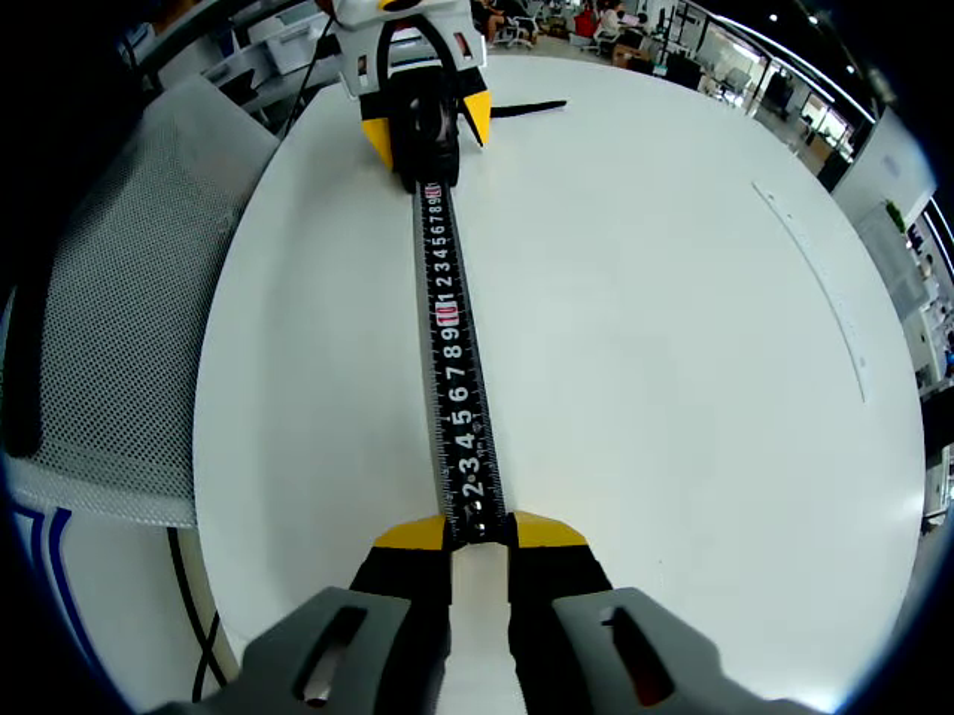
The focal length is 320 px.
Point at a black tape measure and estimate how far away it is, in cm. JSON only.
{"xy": [462, 432], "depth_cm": 12.8}
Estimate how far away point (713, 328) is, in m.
0.159
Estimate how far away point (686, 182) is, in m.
0.216
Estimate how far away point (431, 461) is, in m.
0.136
